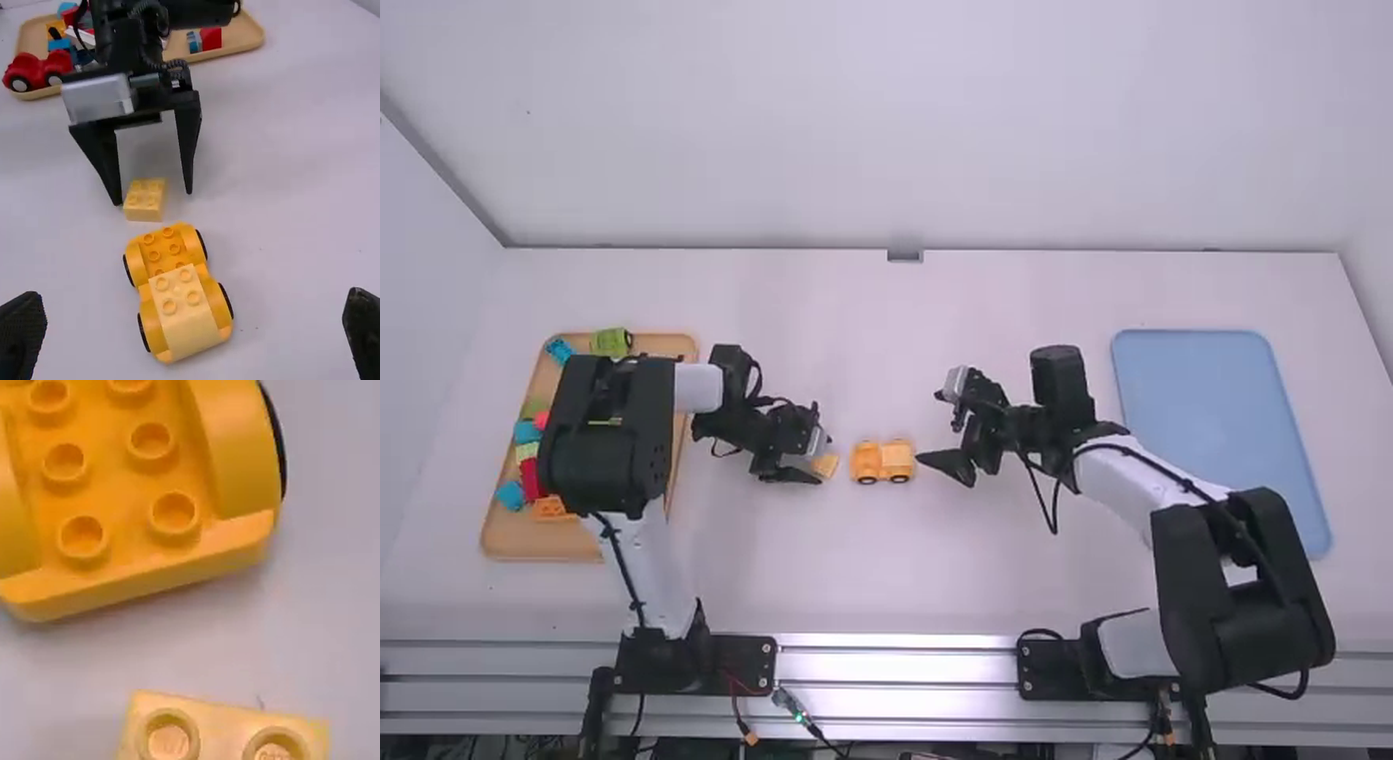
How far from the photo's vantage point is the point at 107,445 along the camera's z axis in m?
0.111

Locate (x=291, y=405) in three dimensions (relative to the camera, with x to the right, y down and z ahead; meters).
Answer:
(0.023, -0.038, 0.144)

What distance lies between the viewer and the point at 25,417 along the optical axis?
115 millimetres

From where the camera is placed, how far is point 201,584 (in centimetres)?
12.4

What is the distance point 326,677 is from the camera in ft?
0.379

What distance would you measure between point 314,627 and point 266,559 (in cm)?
1.7

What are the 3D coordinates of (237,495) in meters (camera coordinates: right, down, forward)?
(0.008, -0.013, 0.104)

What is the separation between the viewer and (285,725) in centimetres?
9.2

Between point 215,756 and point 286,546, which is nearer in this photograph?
point 215,756

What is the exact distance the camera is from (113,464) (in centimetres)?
11.0

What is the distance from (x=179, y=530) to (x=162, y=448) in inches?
0.69

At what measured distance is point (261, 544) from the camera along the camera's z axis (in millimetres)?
108

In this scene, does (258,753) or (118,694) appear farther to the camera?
(118,694)

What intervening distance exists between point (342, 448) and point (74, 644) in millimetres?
74

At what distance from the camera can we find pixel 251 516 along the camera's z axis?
0.107 metres

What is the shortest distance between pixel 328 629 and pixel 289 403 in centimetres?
5.6

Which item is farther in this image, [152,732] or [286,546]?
[286,546]

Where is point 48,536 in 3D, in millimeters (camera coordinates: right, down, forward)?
(-25, -6, 105)

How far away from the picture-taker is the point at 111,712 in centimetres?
11.3

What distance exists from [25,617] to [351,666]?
0.062 metres

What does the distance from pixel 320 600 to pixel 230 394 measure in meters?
0.045
